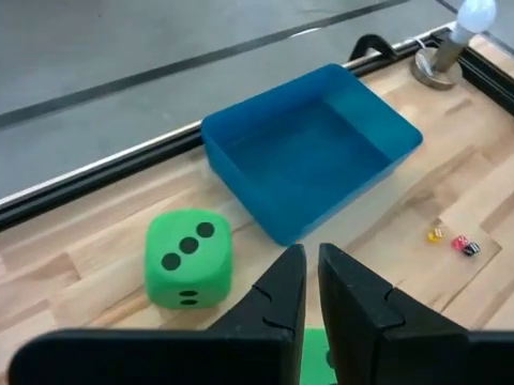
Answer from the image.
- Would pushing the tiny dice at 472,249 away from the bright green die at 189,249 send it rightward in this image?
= yes
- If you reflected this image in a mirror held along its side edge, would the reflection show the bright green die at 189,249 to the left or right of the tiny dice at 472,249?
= right
